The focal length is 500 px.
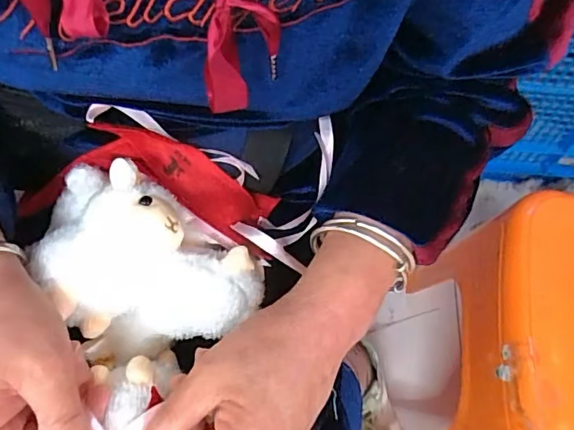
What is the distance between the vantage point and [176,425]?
263mm

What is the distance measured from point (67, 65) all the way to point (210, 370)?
0.598ft

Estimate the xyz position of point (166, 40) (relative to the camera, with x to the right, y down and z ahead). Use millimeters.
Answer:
(-62, -90, 260)

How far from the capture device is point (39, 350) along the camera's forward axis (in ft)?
0.836

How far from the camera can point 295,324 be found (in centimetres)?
27.3

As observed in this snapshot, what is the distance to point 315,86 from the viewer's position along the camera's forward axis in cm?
31.0

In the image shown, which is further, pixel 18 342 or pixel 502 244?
pixel 502 244

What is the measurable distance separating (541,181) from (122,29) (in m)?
0.857

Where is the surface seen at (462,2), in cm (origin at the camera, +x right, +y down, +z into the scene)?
(9.3, -11.3, 26.7)

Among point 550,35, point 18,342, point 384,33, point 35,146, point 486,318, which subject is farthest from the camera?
point 486,318

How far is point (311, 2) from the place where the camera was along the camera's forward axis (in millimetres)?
250

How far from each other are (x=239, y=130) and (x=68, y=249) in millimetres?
143

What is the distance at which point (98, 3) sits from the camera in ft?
0.760

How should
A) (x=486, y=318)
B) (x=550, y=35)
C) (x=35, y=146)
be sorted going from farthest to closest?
1. (x=486, y=318)
2. (x=35, y=146)
3. (x=550, y=35)

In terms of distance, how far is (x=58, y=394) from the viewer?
0.828ft

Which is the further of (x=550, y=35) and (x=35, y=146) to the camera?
(x=35, y=146)

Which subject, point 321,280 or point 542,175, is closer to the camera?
point 321,280

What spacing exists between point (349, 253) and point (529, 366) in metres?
0.280

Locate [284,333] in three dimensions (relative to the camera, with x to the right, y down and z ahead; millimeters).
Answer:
(-2, 64, 271)

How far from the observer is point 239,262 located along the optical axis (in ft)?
1.096

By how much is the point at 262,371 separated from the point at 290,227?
0.482 ft

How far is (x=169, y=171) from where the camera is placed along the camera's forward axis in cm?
35.3

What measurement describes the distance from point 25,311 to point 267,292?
0.152m
